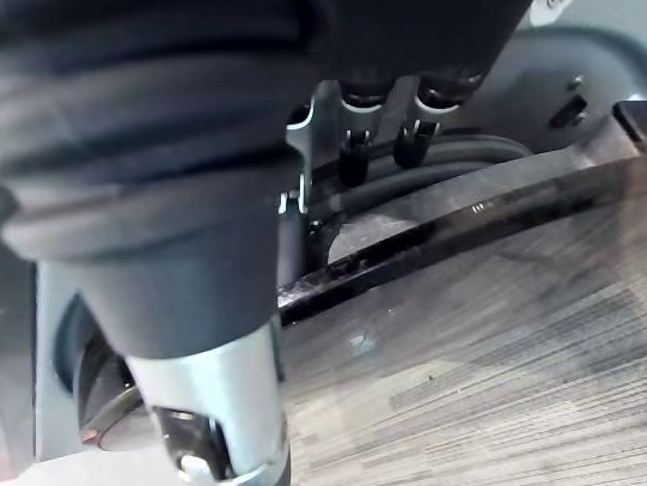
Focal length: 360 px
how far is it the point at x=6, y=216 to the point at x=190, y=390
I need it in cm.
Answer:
7.5 centimetres.
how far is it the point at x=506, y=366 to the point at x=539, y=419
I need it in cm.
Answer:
3.2 centimetres.
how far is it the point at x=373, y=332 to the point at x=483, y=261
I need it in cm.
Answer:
4.8 centimetres.
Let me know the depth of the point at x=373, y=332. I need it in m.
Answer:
0.143 metres.
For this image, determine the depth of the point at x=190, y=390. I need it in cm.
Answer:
5.6 centimetres.
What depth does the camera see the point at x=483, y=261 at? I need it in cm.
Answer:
12.2 centimetres.
